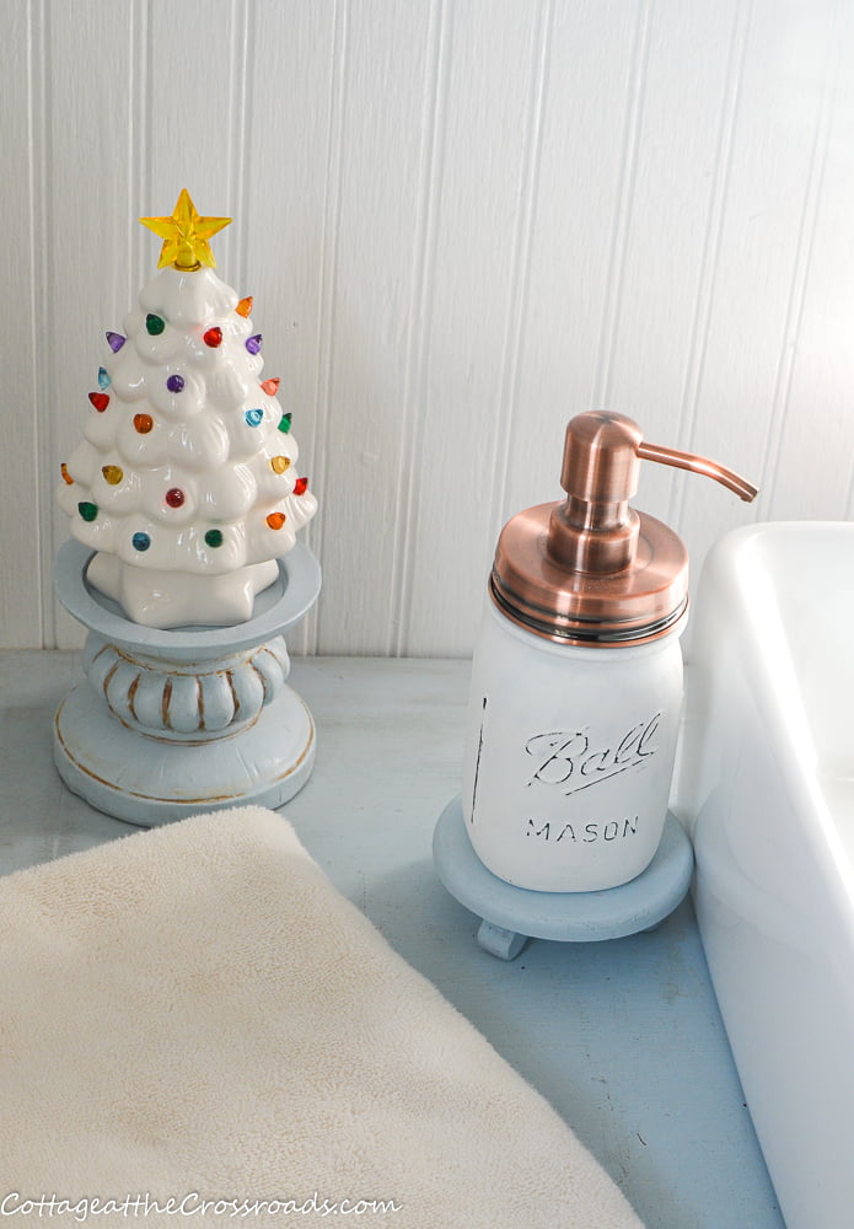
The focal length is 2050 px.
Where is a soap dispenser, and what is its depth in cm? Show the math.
Location: (580, 674)
Opposite edges: (547, 891), (621, 416)
Span in the image = √((621 − 547)² + (891 − 416)²) = 481 px
Physical span ≈ 18.0 cm
Depth = focal length × physical span / span in the image = 2050 × 18.0 / 481 = 76.7 cm
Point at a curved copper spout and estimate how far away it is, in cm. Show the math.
Location: (699, 467)
Opposite edges: (638, 445), (758, 492)
Span in the image = √((758 − 638)² + (492 − 445)²) = 129 px
Physical span ≈ 4.8 cm
Depth = focal length × physical span / span in the image = 2050 × 4.8 / 129 = 76.3 cm
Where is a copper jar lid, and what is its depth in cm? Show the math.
Location: (600, 546)
Opposite edges: (553, 639), (646, 445)
Span in the image = √((646 − 553)² + (639 − 445)²) = 215 px
Physical span ≈ 7.9 cm
Depth = focal length × physical span / span in the image = 2050 × 7.9 / 215 = 75.3 cm
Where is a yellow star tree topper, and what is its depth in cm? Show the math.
Location: (186, 235)
Opposite edges: (178, 197), (197, 268)
Span in the image = √((197 − 178)² + (268 − 197)²) = 73 px
Physical span ≈ 3.0 cm
Depth = focal length × physical span / span in the image = 2050 × 3.0 / 73 = 84.2 cm
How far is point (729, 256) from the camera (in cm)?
96.2
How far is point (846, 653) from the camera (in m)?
0.864
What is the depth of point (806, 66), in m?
0.924
